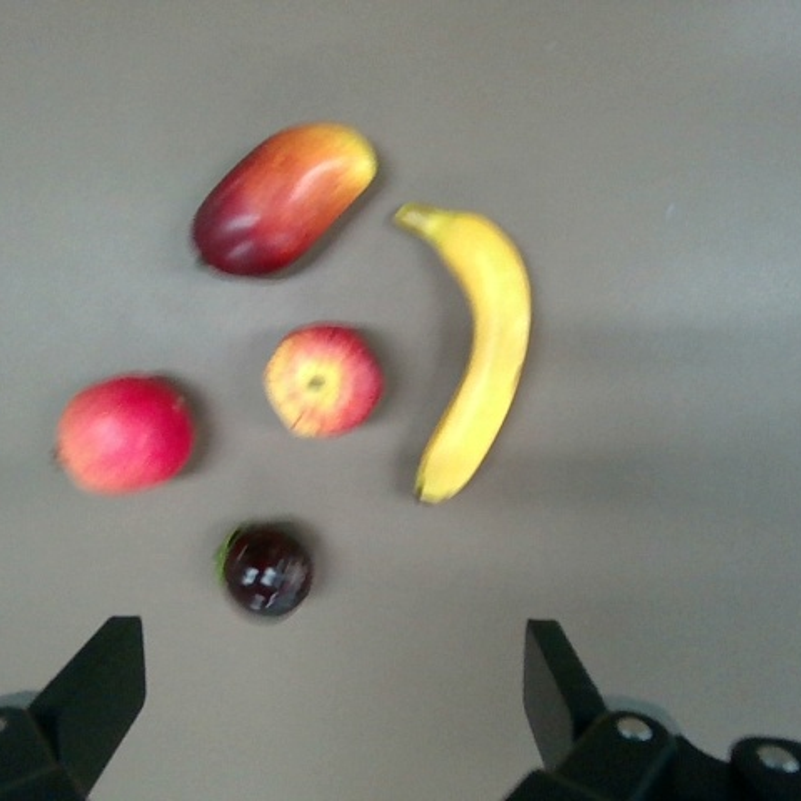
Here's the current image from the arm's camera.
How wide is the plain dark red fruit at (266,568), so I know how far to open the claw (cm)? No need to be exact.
Close to 6 cm.
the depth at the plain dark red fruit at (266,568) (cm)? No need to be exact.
41 cm.
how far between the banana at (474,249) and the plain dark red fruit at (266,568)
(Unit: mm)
Roughly 236 mm in a straight line.
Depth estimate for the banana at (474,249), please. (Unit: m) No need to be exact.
About 0.39 m.
